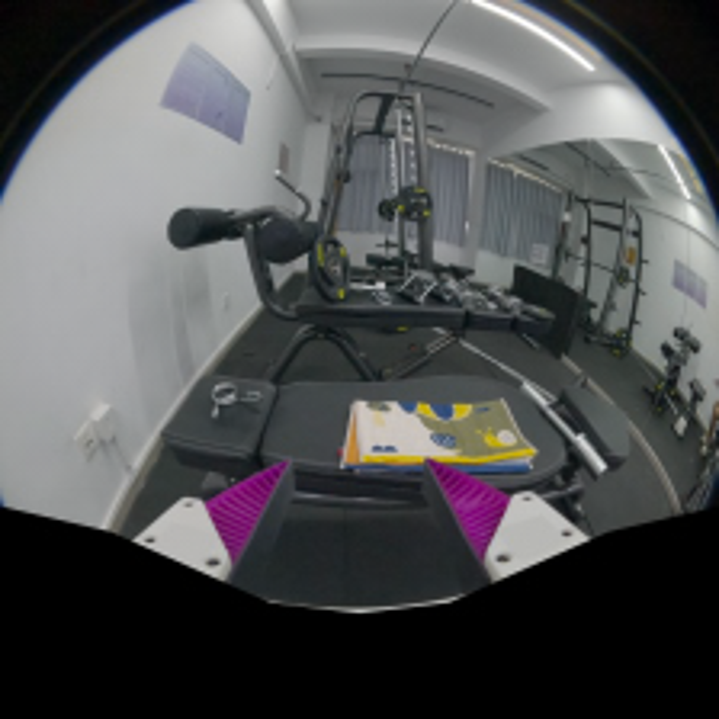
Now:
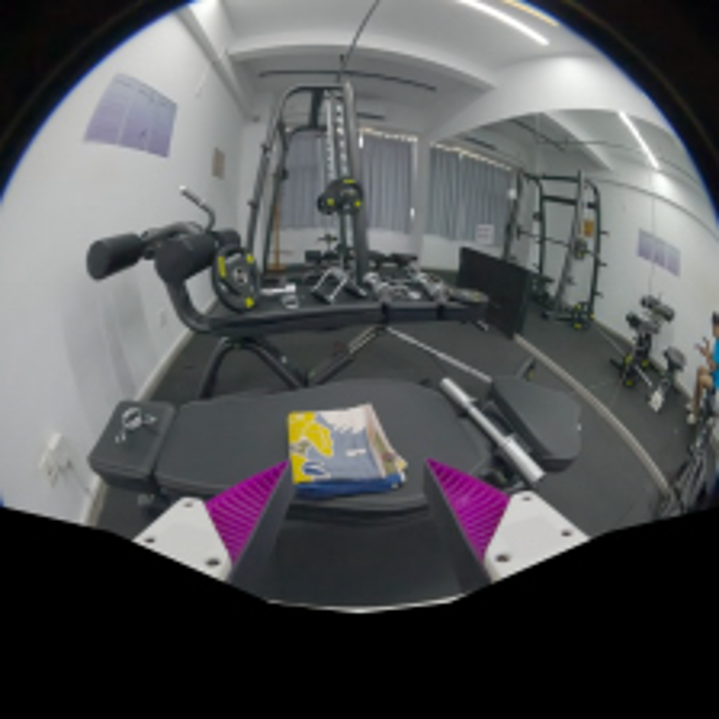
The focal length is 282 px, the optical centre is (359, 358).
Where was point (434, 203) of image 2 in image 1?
[489, 219]
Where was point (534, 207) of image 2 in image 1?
[582, 230]
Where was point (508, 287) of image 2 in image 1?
[560, 308]
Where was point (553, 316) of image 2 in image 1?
[595, 340]
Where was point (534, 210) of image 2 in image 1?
[582, 233]
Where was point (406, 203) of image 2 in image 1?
[461, 217]
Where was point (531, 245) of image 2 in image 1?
[576, 268]
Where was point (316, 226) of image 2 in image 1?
[374, 231]
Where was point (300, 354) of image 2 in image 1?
[363, 353]
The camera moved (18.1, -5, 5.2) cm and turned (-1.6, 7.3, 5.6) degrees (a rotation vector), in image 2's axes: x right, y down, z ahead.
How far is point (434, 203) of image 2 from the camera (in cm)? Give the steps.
Same point in image 1: (489, 219)
Lens distortion: too large to triangulate
Depth by eye: about 448.7 cm
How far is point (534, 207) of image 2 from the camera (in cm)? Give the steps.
Same point in image 1: (582, 230)
Lens distortion: too large to triangulate
Depth by eye: about 390.3 cm
